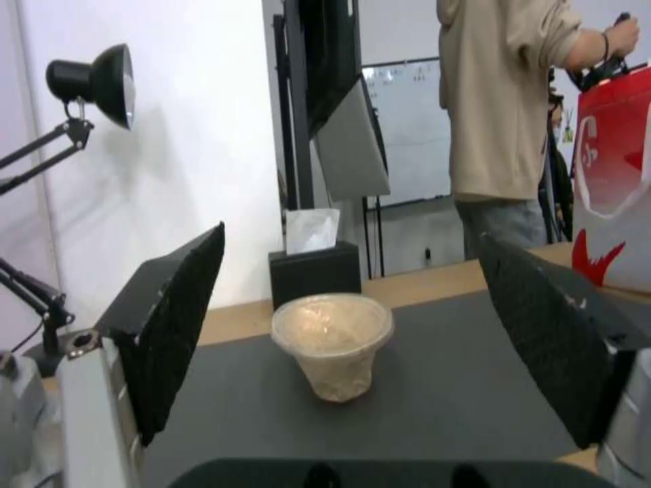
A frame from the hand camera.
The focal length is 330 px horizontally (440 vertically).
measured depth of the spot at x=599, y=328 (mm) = 77
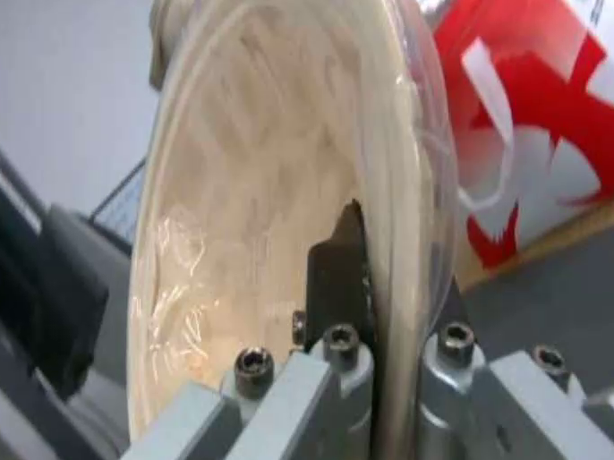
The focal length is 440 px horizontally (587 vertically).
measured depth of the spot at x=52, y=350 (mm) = 746
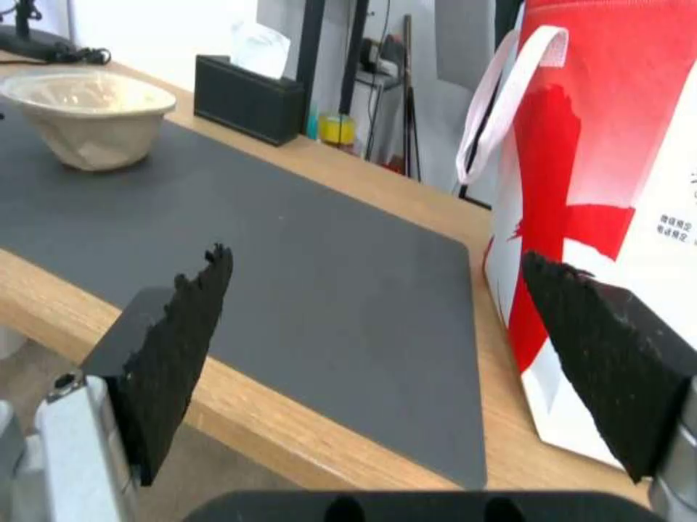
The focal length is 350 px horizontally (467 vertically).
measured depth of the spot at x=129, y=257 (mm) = 362
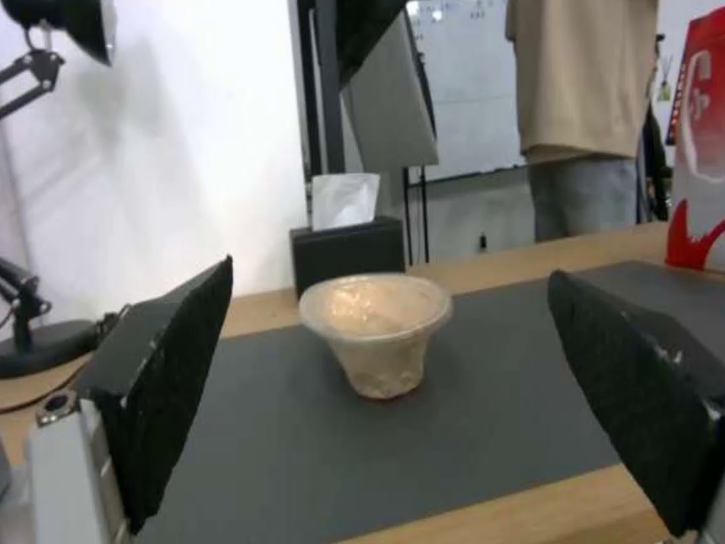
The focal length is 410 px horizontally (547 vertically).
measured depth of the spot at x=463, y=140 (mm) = 3147
